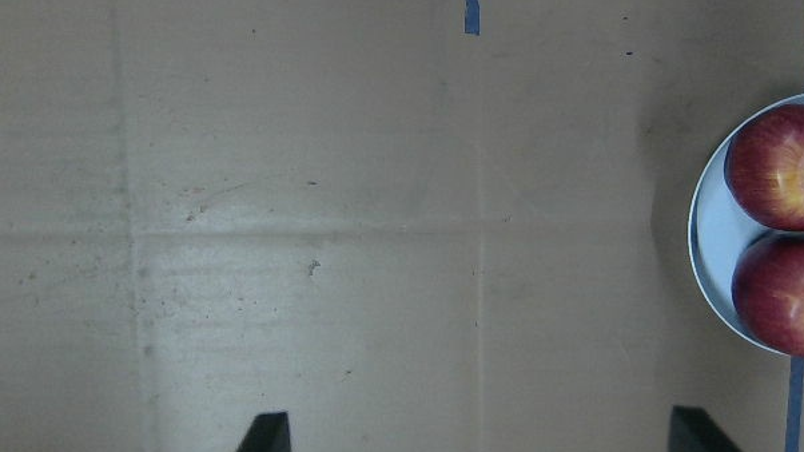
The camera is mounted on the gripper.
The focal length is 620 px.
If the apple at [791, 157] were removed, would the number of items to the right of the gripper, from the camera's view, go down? Yes
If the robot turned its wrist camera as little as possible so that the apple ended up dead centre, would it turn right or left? Right
